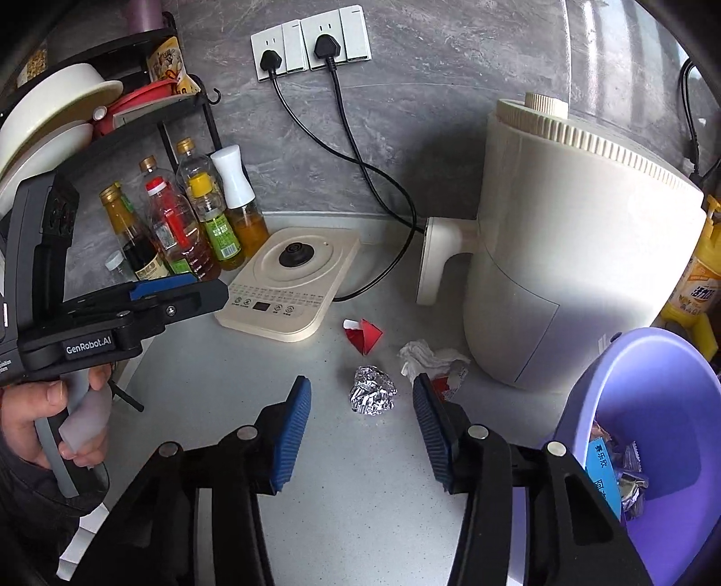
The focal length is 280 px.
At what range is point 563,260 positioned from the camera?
0.142m

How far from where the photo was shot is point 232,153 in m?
0.343

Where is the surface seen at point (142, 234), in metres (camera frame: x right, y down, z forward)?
(-0.359, -0.123, 0.340)

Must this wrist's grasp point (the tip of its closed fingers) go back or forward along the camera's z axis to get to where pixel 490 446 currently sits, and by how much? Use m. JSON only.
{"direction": "back", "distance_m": 0.063}

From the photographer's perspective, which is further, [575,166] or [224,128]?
[224,128]

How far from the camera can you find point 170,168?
1.432 ft

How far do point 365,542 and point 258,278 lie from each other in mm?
366

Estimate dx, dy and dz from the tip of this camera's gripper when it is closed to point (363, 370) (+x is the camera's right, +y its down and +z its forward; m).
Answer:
(0.002, 0.022, 0.132)

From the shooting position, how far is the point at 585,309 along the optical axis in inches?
5.99

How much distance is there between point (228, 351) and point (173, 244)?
8.18 inches

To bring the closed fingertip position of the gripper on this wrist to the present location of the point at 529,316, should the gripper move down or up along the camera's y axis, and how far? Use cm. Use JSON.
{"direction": "up", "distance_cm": 3.1}

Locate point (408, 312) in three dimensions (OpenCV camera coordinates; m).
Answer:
(0.062, 0.004, 0.353)

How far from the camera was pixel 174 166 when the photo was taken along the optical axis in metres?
0.436

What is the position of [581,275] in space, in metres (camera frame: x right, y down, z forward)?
(0.147, -0.022, 0.139)

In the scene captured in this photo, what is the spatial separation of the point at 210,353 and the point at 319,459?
0.704 feet

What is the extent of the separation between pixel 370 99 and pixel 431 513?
0.475m

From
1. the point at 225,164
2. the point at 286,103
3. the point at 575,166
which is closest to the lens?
the point at 575,166

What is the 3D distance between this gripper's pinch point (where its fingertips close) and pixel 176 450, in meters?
0.088

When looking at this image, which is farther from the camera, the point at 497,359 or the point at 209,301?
the point at 497,359

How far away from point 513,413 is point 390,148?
369mm

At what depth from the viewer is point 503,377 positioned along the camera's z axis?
0.818 feet

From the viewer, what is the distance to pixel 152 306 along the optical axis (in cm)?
11.0

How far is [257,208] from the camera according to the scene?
0.436 meters

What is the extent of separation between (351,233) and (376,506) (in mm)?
388

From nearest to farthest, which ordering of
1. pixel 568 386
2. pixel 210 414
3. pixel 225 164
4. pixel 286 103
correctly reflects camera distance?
pixel 568 386, pixel 210 414, pixel 286 103, pixel 225 164

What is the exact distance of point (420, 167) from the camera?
351 mm
